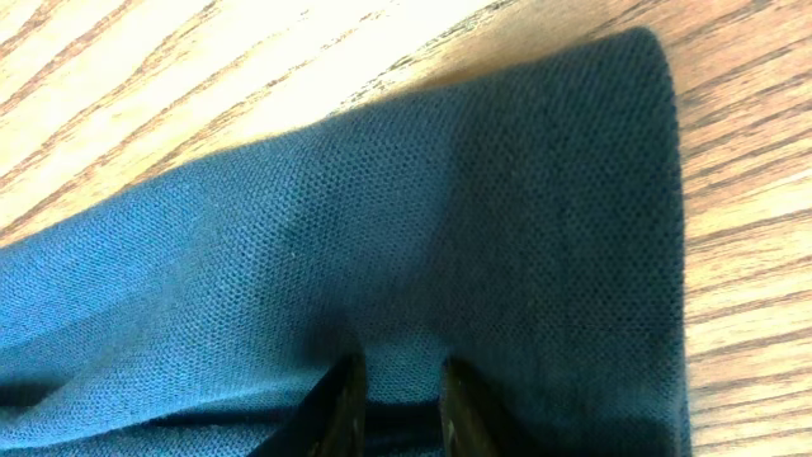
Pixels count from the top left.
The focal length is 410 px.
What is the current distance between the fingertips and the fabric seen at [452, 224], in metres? Something like 0.04 m.
